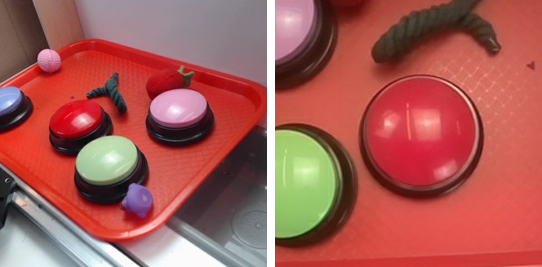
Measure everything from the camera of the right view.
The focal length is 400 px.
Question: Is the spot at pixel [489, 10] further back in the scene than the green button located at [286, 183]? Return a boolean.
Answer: True

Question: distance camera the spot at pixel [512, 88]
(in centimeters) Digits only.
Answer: 30.0

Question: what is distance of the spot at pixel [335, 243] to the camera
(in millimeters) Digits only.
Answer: 285

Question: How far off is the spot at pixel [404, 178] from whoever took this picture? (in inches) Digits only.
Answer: 10.5

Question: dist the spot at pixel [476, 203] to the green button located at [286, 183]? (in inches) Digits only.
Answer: 5.2

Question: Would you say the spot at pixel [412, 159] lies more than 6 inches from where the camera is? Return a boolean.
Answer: True

